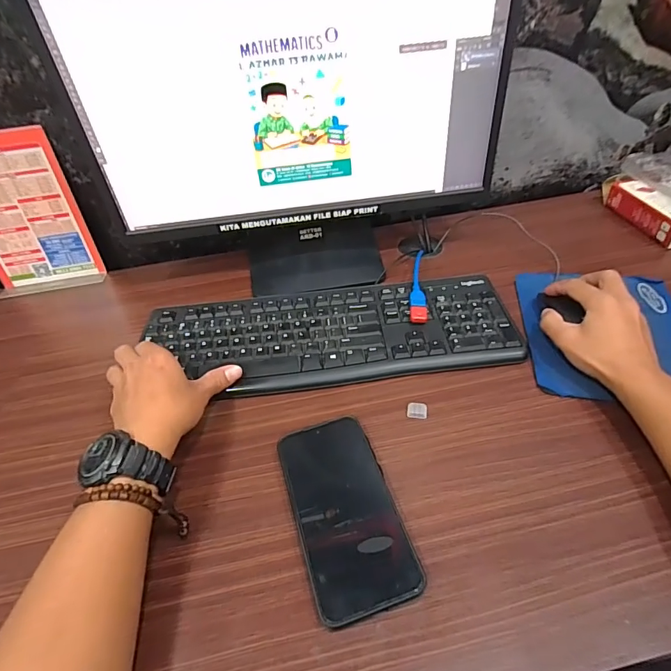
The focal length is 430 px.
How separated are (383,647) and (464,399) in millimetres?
226

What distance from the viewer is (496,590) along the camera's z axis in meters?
0.303

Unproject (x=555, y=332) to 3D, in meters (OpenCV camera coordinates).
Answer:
(0.225, -0.003, 0.435)

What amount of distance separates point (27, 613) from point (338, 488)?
21.4 centimetres

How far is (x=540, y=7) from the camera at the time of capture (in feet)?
1.878

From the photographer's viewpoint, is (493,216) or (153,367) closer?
(153,367)

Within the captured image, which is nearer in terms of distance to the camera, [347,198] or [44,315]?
[347,198]

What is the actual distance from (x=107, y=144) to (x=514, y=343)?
0.513 meters

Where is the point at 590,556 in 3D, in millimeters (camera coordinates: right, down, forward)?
(190, 164, 317)

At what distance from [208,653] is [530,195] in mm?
797

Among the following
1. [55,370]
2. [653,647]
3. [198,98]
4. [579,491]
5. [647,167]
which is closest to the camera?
[653,647]

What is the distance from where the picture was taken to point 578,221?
0.702 metres

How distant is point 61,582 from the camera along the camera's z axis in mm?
262

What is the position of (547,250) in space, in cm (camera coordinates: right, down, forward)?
(29.1, -11.6, 58.1)

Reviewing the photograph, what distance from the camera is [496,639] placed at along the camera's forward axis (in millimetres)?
283

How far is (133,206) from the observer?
542 millimetres

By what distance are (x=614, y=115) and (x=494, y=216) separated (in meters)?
0.280

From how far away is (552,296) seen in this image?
485 mm

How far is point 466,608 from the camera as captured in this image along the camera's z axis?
0.298m

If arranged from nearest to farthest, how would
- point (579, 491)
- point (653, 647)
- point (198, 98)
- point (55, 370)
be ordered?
point (653, 647) → point (579, 491) → point (198, 98) → point (55, 370)

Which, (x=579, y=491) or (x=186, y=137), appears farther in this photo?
(x=186, y=137)

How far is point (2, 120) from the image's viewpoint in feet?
1.775

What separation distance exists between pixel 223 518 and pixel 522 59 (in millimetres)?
705
